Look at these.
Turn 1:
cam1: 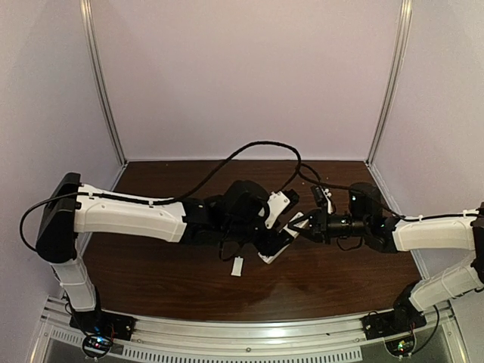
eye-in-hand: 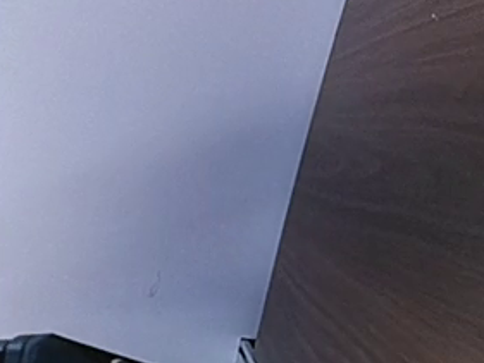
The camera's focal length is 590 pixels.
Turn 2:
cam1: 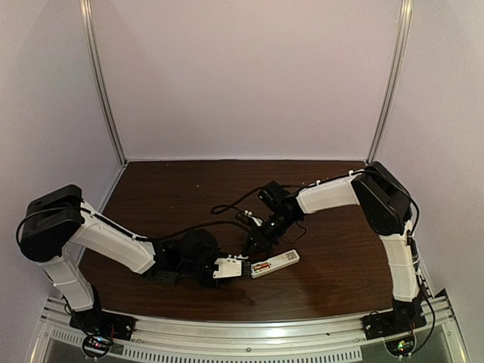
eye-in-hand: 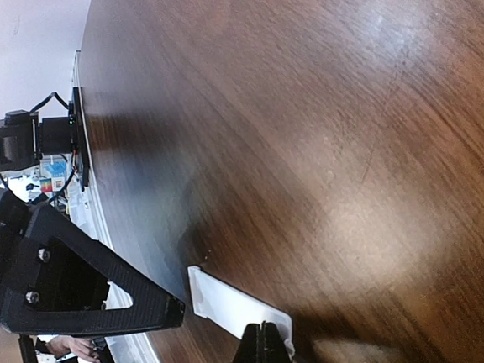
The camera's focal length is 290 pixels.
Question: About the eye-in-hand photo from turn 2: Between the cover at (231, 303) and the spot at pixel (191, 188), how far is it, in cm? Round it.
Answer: I'd say 5 centimetres.

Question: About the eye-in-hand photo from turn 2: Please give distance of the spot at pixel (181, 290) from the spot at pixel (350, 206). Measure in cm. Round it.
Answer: That's roughly 12 centimetres.

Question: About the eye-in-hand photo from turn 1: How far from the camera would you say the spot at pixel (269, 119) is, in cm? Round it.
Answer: Depth: 78 centimetres.

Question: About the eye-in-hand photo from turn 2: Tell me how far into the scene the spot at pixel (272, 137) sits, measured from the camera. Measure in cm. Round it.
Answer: Maybe 8 centimetres.

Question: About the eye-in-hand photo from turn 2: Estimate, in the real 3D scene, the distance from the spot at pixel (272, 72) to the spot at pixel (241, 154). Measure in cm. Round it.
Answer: Roughly 3 centimetres.

